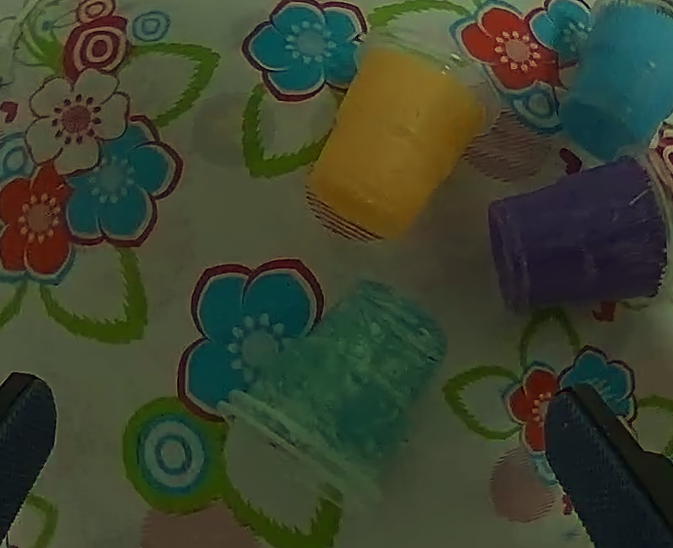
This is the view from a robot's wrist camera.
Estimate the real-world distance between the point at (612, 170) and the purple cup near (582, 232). 3.5 centimetres
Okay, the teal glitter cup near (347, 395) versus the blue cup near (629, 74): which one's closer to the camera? the teal glitter cup
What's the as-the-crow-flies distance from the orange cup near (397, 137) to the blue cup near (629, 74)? 13.3 centimetres
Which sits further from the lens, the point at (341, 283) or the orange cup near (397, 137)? the point at (341, 283)
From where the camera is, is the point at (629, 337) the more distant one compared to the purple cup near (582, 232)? yes
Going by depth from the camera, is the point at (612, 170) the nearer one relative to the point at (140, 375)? yes
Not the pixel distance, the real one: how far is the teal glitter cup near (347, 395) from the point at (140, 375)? 12.3 centimetres
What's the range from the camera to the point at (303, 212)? 31.3 centimetres
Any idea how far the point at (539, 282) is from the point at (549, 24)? 19.6 centimetres
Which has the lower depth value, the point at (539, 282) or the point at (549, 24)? the point at (539, 282)
